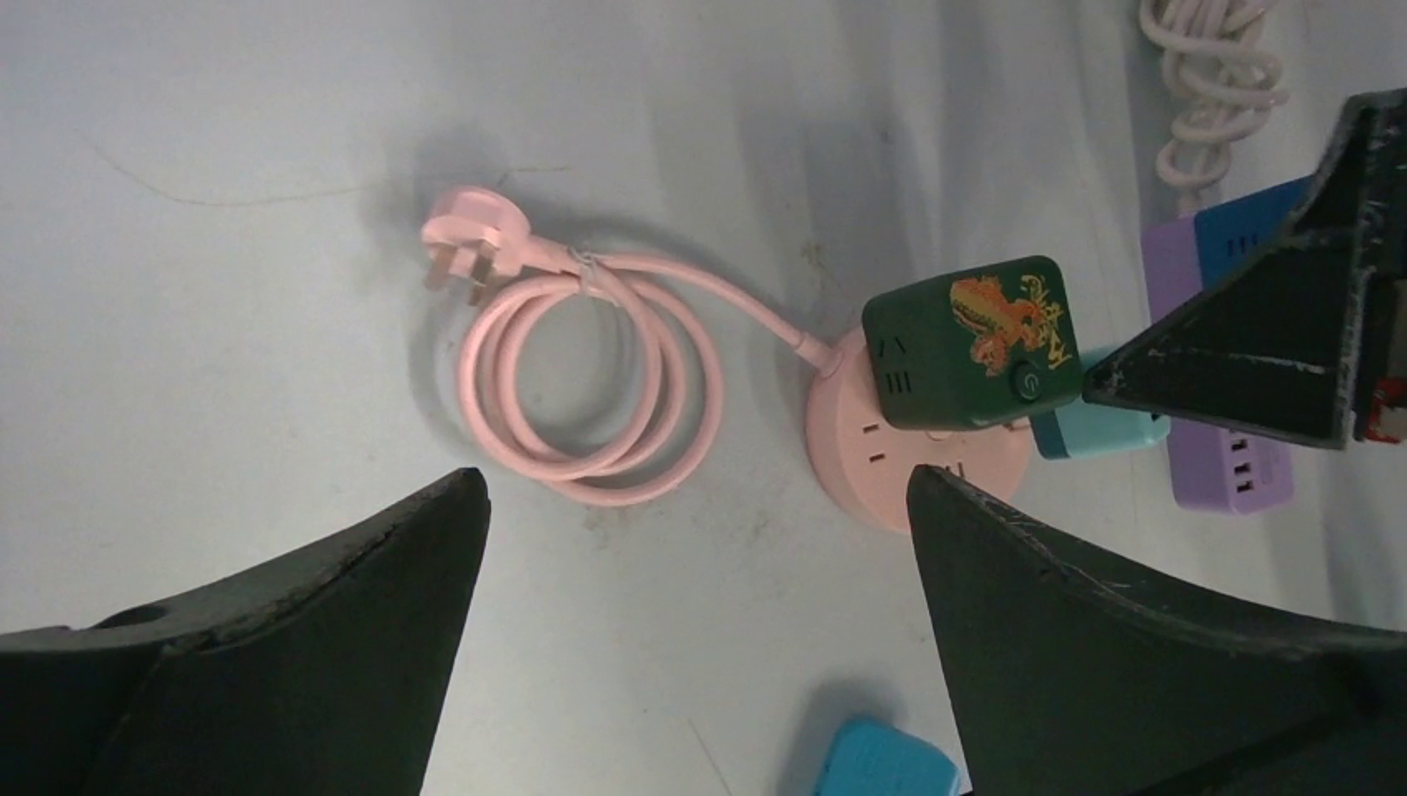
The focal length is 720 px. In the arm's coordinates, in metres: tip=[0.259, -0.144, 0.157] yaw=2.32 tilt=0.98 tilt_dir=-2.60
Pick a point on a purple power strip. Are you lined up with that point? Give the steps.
Purple power strip: at (1233, 473)
Where the gripper would land if lowered vertically: (594, 465)
Gap right in the image ≈ 0.329 m
Gap up in the image ≈ -0.007 m
Image right, in the arm's axes = (cos(yaw), sin(yaw)) = (cos(2.32), sin(2.32)) = (-0.681, 0.732)
Image up, in the arm's axes = (-sin(yaw), cos(yaw)) = (-0.732, -0.681)
Move = gap right × image right + gap up × image up = 0.329 × (-0.681, 0.732) + (-0.007) × (-0.732, -0.681) = (-0.219, 0.246) m
Target = tip + move = (0.259, -0.144) + (-0.219, 0.246) = (0.040, 0.102) m
Length of the move = √((-0.219)² + 0.246²) = 0.329 m
Lined up (within 0.02 m)? 0.329 ≥ 0.02, so no
